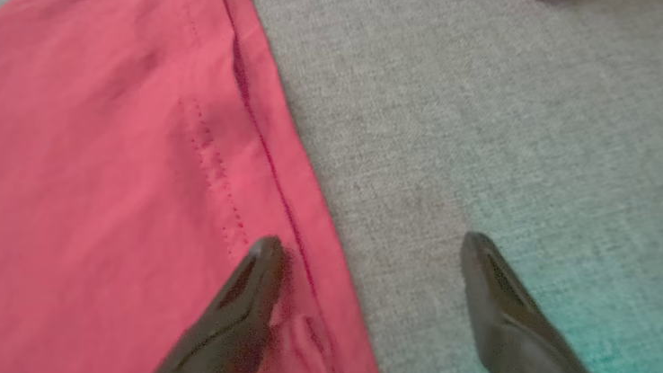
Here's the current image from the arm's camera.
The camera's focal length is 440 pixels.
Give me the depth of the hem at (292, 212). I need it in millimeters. about 110 mm
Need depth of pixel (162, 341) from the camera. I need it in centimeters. about 9.9 cm
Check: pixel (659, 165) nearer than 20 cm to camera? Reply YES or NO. YES
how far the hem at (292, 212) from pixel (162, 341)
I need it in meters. about 0.041 m
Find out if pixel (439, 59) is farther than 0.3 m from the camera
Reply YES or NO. NO
